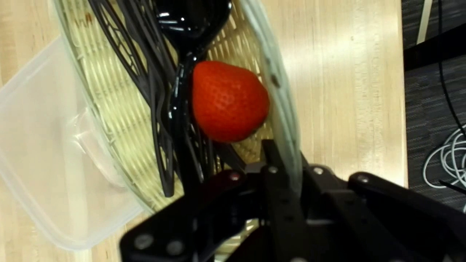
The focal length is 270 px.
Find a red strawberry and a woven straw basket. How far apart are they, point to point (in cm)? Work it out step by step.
Red strawberry: pixel (229, 102), depth ≈ 15.0 cm
Woven straw basket: pixel (109, 98), depth ≈ 21.2 cm
Gap across the image ≈ 9.6 cm
Depth gap = 21.2 − 15.0 = 6.2 cm
Total distance = √(gap across the image² + depth gap²) = √(9.6² + 6.2²) = 11.4 cm
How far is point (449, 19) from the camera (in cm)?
113.9
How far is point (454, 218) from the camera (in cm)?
9.5
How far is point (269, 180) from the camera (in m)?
0.115
